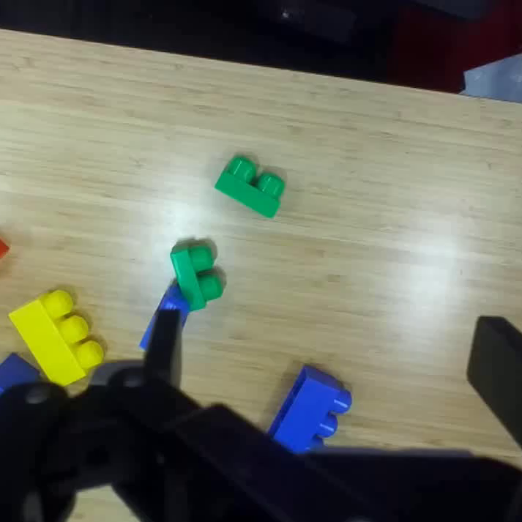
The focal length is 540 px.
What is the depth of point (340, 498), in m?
0.074
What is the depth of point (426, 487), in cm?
8.9
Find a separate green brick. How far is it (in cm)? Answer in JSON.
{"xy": [250, 187], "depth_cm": 49.6}
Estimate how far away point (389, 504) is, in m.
0.084
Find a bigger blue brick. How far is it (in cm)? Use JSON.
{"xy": [307, 411], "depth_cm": 55.6}
